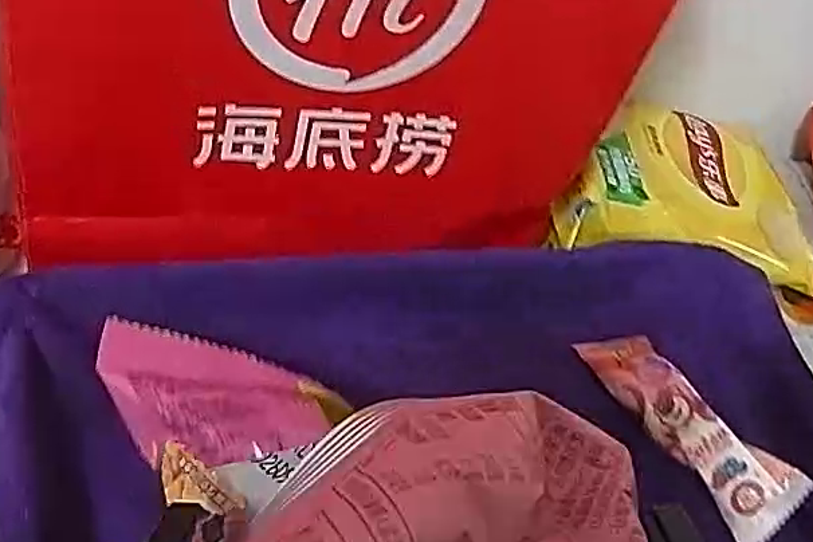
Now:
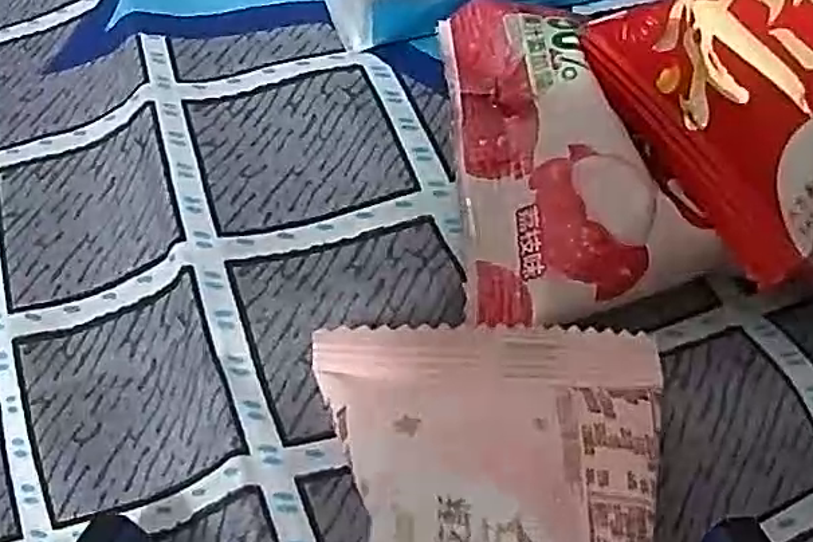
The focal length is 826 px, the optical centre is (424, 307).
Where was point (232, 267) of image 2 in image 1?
out of view
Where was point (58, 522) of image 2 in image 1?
out of view
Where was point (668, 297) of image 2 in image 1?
out of view
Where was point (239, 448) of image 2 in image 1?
out of view
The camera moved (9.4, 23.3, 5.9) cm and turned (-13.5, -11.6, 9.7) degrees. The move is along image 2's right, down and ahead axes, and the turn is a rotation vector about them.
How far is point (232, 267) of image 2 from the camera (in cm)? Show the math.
Match in image 1: out of view, so can't triangulate
Estimated depth ≈ 13.6 cm
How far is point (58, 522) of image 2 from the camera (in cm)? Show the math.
Match in image 1: out of view, so can't triangulate
Estimated depth ≈ 11.5 cm
